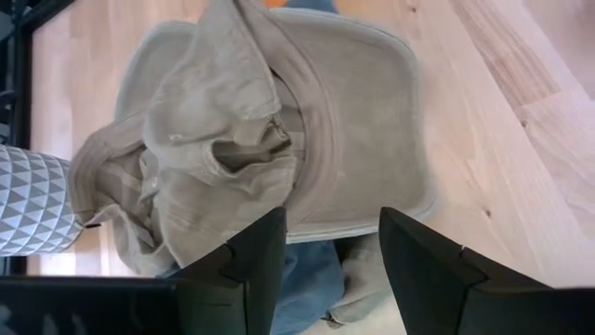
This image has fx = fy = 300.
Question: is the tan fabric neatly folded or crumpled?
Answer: crumpled

Question: Measure how far the blue cloth seen at (307, 278) and the point seen at (344, 121) are from each other.
Answer: 5.0 inches

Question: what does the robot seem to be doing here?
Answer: picking up or sorting fabric items

Question: Which is further into the scene, the point seen at (344, 121) or the spot at pixel (113, 76)?
Answer: the spot at pixel (113, 76)

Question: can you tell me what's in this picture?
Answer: a black gripper is over a light wooden surface with a pile of crumpled tan and blue fabric, and a grey and white triangle-patterned object sits at the left edge.

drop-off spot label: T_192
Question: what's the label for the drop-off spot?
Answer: T_192

